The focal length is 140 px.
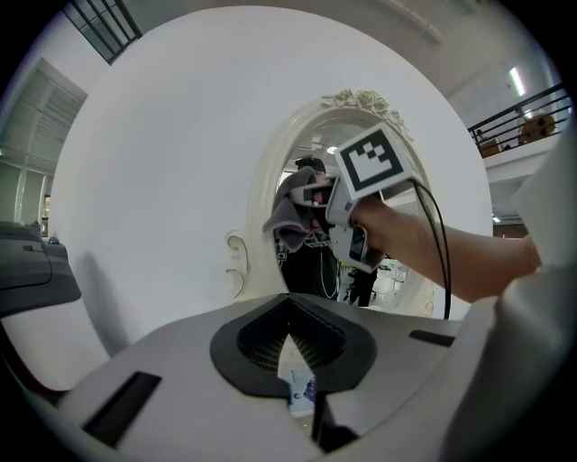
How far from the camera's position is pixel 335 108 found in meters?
0.256

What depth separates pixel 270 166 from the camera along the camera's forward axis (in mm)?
238

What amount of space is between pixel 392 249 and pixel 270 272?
0.196 meters

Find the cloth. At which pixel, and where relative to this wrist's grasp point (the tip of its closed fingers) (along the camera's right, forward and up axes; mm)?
(290, 216), offset (-4, 114, 75)

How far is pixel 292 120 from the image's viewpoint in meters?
0.244

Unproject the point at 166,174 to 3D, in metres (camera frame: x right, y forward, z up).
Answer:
(-0.272, 0.231, 0.122)

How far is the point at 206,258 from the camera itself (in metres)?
0.231

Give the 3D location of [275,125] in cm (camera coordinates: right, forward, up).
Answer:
(-2.7, 24.4, 21.7)

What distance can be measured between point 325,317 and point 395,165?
0.133 metres

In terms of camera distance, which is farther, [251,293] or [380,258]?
[251,293]

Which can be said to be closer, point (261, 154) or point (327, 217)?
point (327, 217)

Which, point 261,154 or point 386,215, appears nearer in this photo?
point 386,215

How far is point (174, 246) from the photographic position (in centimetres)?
22.8

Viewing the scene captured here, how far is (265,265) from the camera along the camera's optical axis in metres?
0.235

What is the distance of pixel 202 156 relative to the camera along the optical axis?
237 millimetres

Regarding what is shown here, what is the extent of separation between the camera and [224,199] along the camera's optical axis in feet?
0.771

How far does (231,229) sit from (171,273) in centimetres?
16.9

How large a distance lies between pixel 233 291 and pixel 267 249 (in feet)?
0.350
